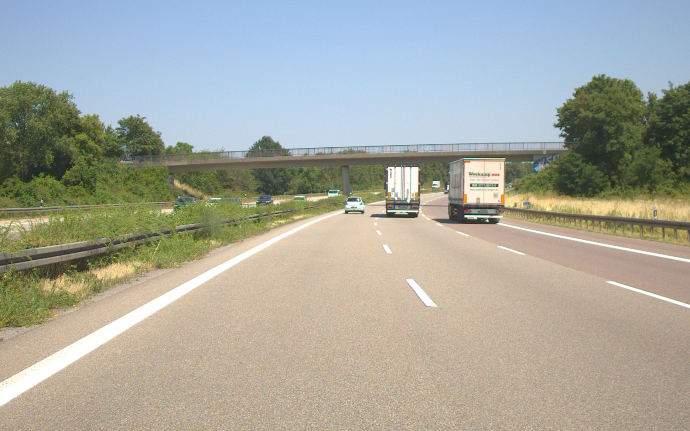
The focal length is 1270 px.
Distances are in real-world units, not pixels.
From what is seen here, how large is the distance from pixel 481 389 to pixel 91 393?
3139mm

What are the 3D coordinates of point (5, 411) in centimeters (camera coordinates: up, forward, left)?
(-139, 905, 243)

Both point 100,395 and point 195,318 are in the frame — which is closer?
point 100,395

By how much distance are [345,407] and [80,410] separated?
1932 mm

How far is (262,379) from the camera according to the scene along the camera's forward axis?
1078cm

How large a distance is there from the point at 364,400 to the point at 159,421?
5.76ft

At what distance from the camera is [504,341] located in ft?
45.6

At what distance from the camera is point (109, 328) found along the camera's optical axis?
15.0 meters

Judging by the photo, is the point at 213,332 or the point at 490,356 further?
the point at 213,332

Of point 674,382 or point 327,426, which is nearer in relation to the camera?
point 327,426

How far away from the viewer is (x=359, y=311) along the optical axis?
17.3 meters

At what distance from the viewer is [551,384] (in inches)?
422

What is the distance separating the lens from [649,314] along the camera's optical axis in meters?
17.6

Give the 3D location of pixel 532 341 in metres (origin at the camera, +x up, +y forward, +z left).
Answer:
(-1.38, 13.94, -2.06)

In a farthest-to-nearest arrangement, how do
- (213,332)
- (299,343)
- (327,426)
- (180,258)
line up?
(180,258) > (213,332) > (299,343) > (327,426)

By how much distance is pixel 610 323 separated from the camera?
1621cm

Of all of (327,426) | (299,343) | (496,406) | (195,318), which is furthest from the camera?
(195,318)

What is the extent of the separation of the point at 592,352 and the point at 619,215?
5964 centimetres

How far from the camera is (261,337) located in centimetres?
1408

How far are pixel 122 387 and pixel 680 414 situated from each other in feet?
14.3

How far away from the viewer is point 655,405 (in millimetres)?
9609

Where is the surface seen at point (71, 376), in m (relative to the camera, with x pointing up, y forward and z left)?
(-1.37, 10.90, 2.36)

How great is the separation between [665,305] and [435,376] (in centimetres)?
904
